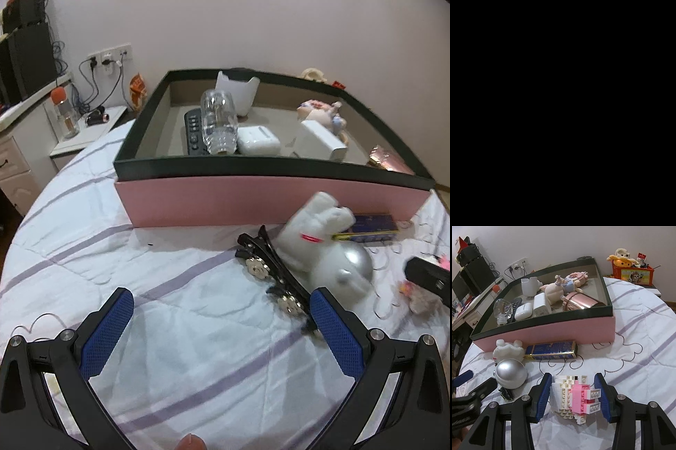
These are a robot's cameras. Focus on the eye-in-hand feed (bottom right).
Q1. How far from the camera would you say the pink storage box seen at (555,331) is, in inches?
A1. Around 5.7 in

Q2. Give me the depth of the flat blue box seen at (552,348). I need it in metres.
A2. Around 0.157 m

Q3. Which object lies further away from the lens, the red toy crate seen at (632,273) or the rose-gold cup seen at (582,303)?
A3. The red toy crate

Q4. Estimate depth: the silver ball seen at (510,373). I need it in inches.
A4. Around 5.1 in

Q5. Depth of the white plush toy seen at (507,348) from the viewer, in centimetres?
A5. Around 14.6 cm

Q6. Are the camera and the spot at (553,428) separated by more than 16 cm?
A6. No

